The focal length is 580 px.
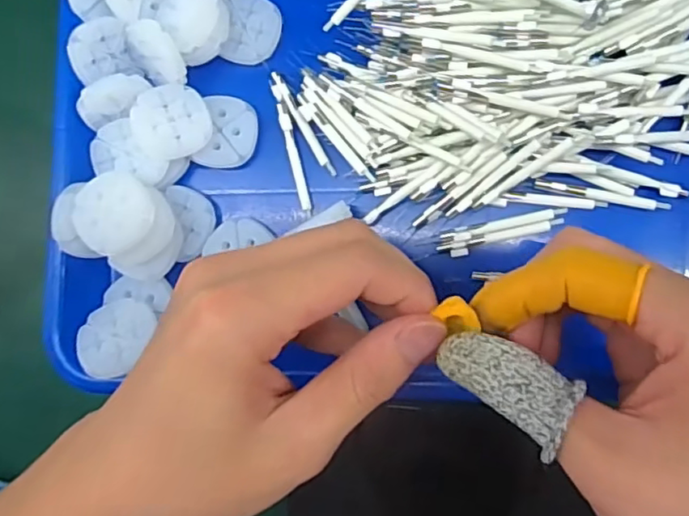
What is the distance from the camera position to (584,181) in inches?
10.16

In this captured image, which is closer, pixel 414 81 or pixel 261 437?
pixel 261 437

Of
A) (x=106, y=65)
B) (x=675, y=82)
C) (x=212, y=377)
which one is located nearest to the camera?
(x=212, y=377)

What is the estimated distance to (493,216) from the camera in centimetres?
27.0

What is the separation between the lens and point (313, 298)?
0.581 ft

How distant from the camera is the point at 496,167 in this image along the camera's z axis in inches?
10.14

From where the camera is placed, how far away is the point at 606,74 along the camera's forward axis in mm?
241

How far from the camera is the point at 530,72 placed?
24.2 cm

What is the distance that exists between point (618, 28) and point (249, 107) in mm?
174

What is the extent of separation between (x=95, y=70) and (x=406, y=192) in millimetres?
159

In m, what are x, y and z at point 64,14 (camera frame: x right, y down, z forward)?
(-0.132, -0.116, 0.278)

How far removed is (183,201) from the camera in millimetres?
290

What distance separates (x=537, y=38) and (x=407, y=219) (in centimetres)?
10.0

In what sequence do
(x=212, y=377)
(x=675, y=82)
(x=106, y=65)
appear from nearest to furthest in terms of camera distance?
(x=212, y=377)
(x=675, y=82)
(x=106, y=65)

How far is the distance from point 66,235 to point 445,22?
194 millimetres

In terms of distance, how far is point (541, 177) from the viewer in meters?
0.261

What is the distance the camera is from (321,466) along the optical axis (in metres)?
0.201

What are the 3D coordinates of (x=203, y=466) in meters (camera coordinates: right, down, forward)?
(-0.042, 0.063, 0.191)

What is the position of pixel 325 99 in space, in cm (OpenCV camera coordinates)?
(-0.9, -7.5, 27.1)

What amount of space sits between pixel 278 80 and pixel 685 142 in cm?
19.4

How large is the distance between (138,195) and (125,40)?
0.080 meters

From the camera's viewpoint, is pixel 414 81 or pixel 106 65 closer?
pixel 414 81

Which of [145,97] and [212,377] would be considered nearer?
[212,377]
